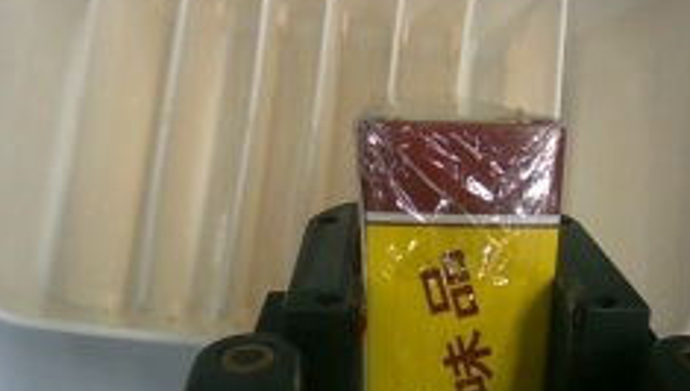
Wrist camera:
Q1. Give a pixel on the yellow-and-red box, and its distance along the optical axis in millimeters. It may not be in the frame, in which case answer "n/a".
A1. column 459, row 339, 85 mm

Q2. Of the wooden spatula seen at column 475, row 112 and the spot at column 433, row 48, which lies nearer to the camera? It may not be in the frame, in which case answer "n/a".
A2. n/a

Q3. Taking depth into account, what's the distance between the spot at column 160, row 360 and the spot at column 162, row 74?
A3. About 115 mm.

